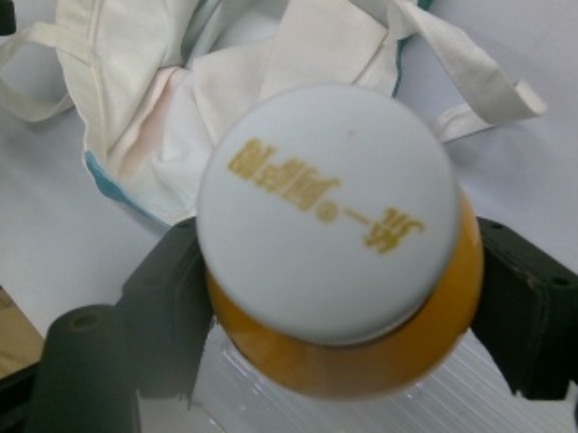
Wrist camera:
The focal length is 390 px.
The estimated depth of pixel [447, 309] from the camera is 2.9 in.
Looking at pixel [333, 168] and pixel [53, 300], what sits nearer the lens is pixel [333, 168].
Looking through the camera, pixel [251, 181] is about 2.5 in away.
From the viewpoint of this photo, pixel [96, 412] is 2.0 in away.
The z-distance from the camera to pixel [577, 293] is 2.6 in.
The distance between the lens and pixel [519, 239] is 3.4 in.
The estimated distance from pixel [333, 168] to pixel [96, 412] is 1.8 in.
